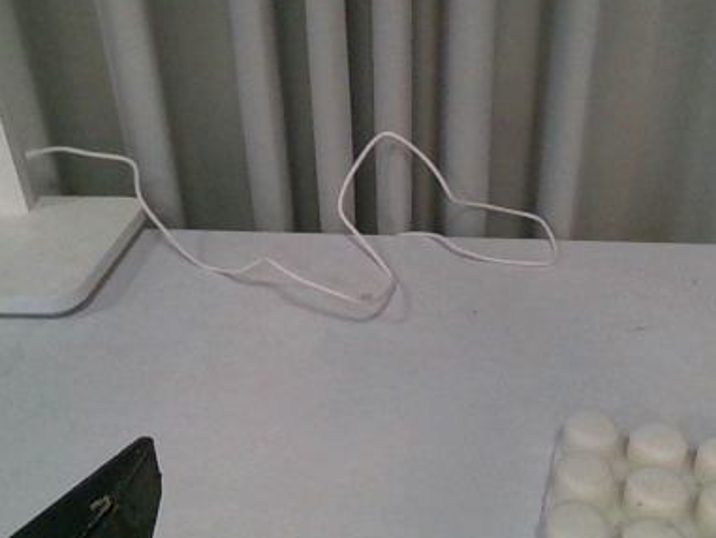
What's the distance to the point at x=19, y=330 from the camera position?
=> 49.5 centimeters from the camera.
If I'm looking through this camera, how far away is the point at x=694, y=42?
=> 56.1 centimeters, roughly.
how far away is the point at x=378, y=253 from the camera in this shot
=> I'd estimate 57.0 centimeters.
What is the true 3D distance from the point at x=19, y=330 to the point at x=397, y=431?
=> roughly 26.5 centimeters
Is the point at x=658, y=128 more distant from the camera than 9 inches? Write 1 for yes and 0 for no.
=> 1
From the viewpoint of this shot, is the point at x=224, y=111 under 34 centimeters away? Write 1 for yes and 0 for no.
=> 0
